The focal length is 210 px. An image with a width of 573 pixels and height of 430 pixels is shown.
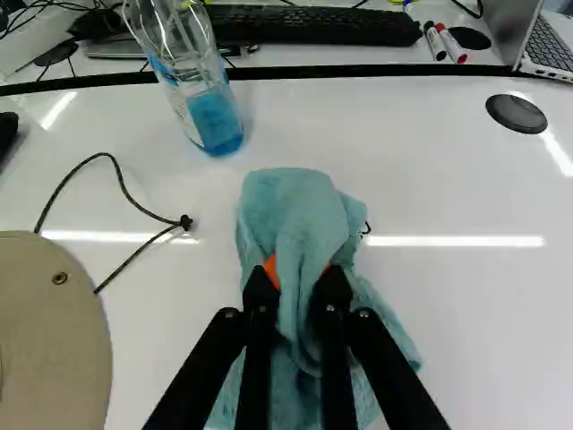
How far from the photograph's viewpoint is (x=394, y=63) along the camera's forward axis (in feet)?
1.216

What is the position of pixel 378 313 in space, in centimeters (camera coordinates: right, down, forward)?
(5.4, 5.9, 13.9)

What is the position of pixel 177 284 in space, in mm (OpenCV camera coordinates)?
(-114, 60, 209)

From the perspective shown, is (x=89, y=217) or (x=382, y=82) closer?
(x=89, y=217)

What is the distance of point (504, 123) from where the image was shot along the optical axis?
30.4cm

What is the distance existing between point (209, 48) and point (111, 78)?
31.5 cm

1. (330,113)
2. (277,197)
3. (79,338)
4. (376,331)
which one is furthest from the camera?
(330,113)

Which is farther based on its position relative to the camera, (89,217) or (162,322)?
(89,217)

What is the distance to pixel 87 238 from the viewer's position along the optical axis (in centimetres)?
23.3

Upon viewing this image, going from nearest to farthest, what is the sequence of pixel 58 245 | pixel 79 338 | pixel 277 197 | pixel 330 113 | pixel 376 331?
pixel 376 331 → pixel 277 197 → pixel 79 338 → pixel 58 245 → pixel 330 113

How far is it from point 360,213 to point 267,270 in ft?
0.281

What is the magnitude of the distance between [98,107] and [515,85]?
0.689m

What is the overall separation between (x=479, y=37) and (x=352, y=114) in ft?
1.191

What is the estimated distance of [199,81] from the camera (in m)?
0.206

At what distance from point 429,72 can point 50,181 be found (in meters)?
0.595

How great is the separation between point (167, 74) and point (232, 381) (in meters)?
0.253

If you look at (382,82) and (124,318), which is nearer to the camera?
(124,318)

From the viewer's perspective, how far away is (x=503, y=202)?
0.807 feet

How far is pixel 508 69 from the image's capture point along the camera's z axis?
0.359 metres

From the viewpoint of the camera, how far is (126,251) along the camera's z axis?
0.739 ft

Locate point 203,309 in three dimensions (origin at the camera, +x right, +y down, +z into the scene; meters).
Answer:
(-0.084, 0.080, 0.197)

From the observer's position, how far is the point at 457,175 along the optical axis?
26.4cm

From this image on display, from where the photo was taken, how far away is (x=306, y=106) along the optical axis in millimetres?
328
